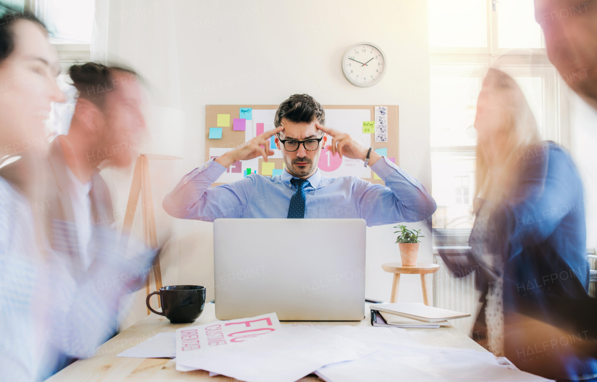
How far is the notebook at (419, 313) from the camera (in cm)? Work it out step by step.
Endpoints: (370, 305), (470, 316)
Real span ≈ 23.5 cm
Span in the image = sqrt((470 - 370)^2 + (316 - 305)^2) = 101 px
Focal length ≈ 320 px
Depth = focal length * real span / span in the image = 320 * 23.5 / 101 = 74.5 cm
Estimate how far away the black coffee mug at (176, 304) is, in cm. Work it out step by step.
Endpoints: (146, 302), (205, 302)
Real span ≈ 13.9 cm
Span in the image = 205 - 146 = 59 px
Depth = focal length * real span / span in the image = 320 * 13.9 / 59 = 75.4 cm
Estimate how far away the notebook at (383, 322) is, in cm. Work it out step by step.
Endpoints: (370, 315), (439, 327)
Real span ≈ 15.9 cm
Span in the image = sqrt((439 - 370)^2 + (327 - 315)^2) = 70 px
Depth = focal length * real span / span in the image = 320 * 15.9 / 70 = 72.7 cm
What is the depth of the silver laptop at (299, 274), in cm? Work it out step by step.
Endpoints: (214, 269), (365, 269)
Real span ≈ 35.1 cm
Span in the image = 365 - 214 = 151 px
Depth = focal length * real span / span in the image = 320 * 35.1 / 151 = 74.4 cm
